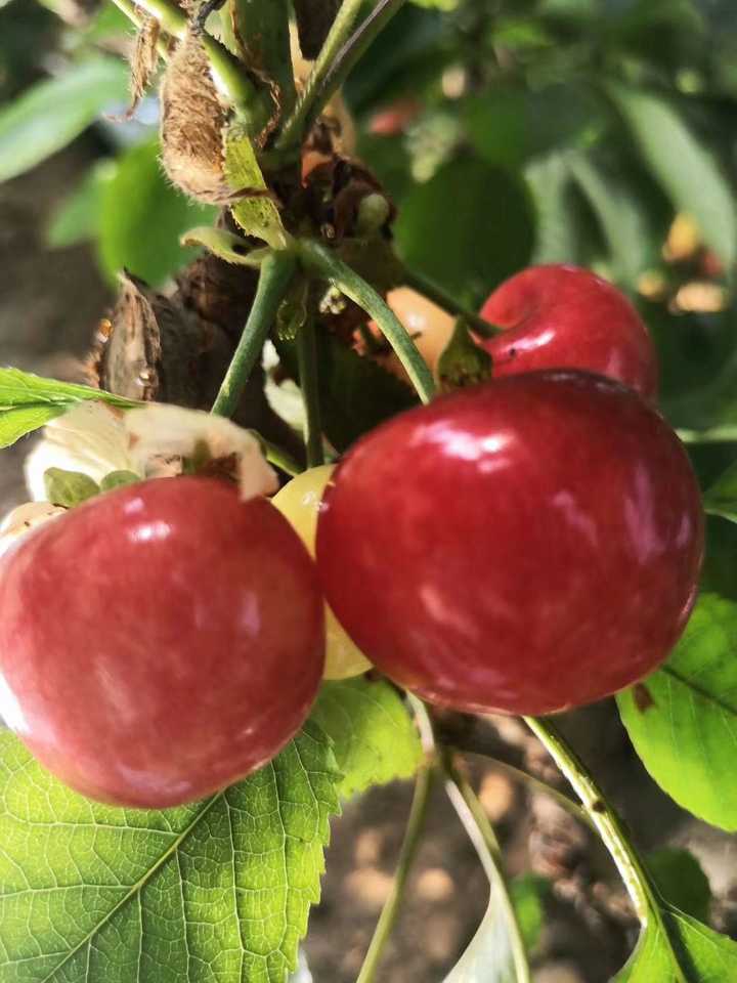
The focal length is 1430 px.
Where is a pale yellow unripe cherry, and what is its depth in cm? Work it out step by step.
Pixel: (306, 528)
Opposite edges: (298, 475), (347, 678)
Apparent size = √((347 - 298)² + (678 - 475)²) = 209 px
Real size ≈ 1.4 cm
Distance from the camera = focal length × real size / apparent size = 1430 × 1.4 / 209 = 9.6 cm
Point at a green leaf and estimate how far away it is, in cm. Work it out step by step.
Pixel: (467, 228)
Opposite edges: (418, 269), (521, 182)
Apparent size = √((521 - 418)² + (269 - 182)²) = 135 px
Real size ≈ 1.6 cm
Distance from the camera = focal length × real size / apparent size = 1430 × 1.6 / 135 = 16.9 cm
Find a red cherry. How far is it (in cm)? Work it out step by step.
Pixel: (514, 544)
Opposite edges: (323, 578), (698, 510)
Apparent size = √((698 - 323)² + (578 - 510)²) = 381 px
Real size ≈ 2.2 cm
Distance from the camera = focal length × real size / apparent size = 1430 × 2.2 / 381 = 8.3 cm
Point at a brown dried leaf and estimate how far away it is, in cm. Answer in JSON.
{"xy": [143, 61], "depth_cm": 10.2}
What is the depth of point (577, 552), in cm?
7.9
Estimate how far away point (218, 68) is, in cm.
9.7
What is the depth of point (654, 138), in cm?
18.9
